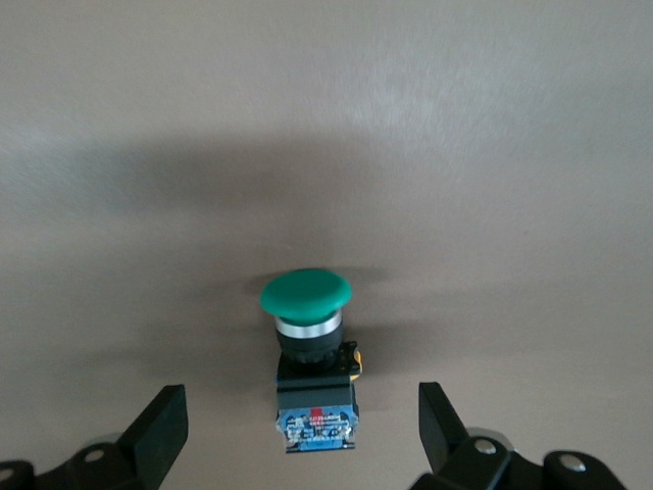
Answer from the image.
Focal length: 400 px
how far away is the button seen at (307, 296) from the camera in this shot Roughly 16.7 centimetres.
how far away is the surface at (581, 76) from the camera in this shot Roughly 16.5 centimetres.
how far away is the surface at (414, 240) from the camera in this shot Roughly 18.3 centimetres.
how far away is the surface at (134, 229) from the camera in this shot Roughly 18.0 centimetres.
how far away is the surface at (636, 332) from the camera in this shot Roughly 19.6 centimetres.
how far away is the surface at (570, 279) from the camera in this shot Roughly 18.8 centimetres.
